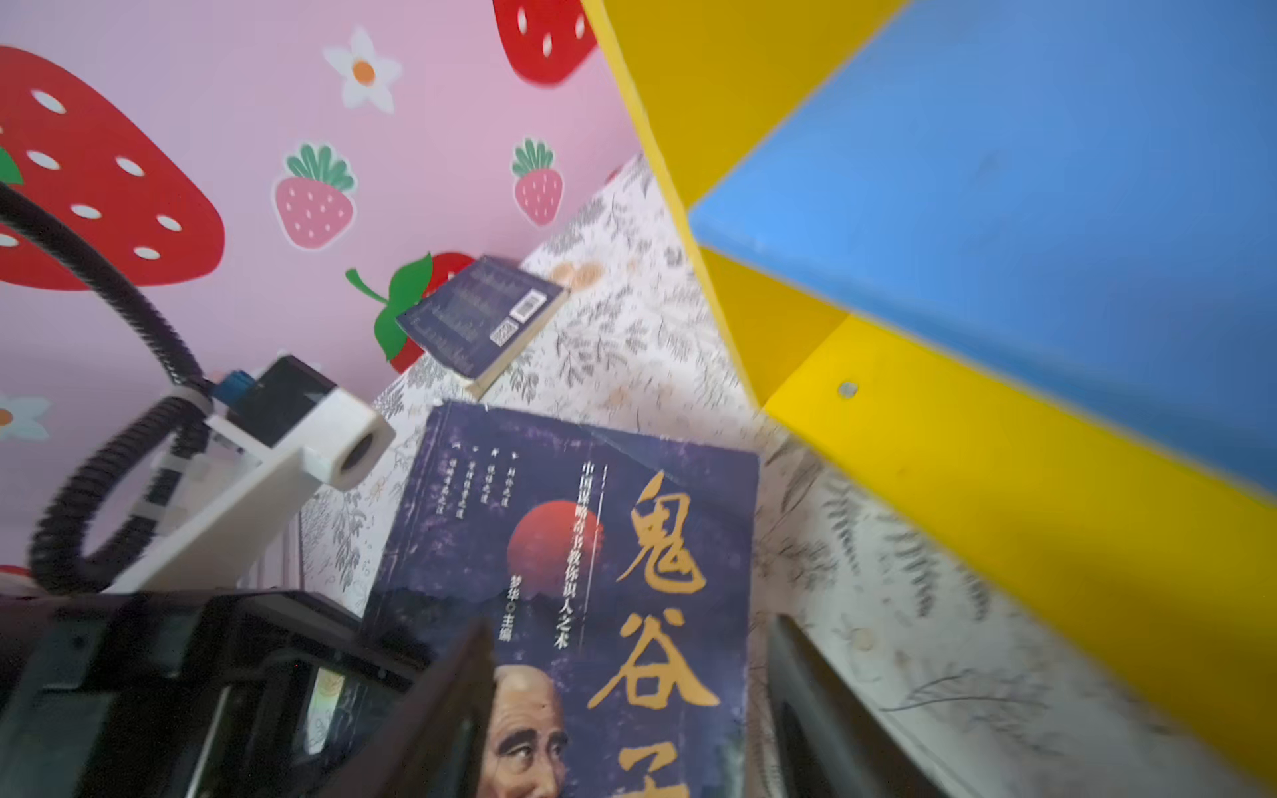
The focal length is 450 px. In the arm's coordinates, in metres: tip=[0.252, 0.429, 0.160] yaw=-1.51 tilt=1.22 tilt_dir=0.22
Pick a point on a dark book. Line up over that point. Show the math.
Dark book: at (476, 322)
Where the gripper would land: (740, 713)
Error right in the image ≈ -0.223 m
Error up in the image ≈ 0.332 m
Image right, in the arm's axes = (cos(yaw), sin(yaw)) = (cos(-1.51), sin(-1.51)) = (0.061, -0.998)
Image up, in the arm's axes = (-sin(yaw), cos(yaw)) = (0.998, 0.061)
Move = error right × image right + error up × image up = -0.223 × (0.061, -0.998) + 0.332 × (0.998, 0.061) = (0.318, 0.243) m
New position = tip + move = (0.252, 0.429) + (0.318, 0.243) = (0.570, 0.672) m
Distance to move = √(0.318² + 0.243²) = 0.400 m
Already lined up (within 0.02 m)? 0.400 ≥ 0.02, so no
